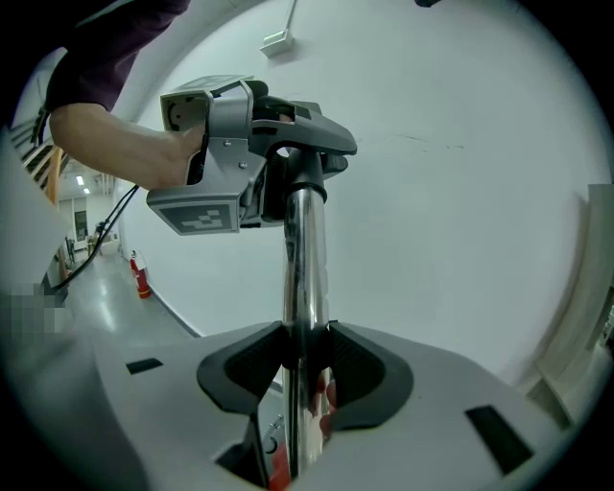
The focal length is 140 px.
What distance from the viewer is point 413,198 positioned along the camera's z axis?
0.754 ft

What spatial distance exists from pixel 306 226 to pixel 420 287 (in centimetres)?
29.5

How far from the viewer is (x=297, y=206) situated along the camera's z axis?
0.11m

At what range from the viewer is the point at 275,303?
1.153ft

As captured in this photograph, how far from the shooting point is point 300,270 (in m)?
0.10

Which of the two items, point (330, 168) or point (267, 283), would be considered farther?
point (267, 283)

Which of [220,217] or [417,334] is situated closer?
[220,217]

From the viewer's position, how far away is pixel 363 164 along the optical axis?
250mm

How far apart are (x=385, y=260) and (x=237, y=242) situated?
0.36m

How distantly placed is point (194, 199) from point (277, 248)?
0.26 metres

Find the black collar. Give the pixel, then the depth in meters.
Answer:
(302, 169), 0.112 meters

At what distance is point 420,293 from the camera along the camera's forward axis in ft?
0.83

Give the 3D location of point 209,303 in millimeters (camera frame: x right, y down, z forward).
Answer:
(-360, 214, 455)

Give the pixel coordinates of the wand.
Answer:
(304, 279)

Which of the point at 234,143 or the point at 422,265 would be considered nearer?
the point at 234,143

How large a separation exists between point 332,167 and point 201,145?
12.5cm

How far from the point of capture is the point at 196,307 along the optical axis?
49.9cm

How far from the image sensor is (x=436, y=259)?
232mm

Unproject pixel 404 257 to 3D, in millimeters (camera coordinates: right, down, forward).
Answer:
(192, 23, 255)
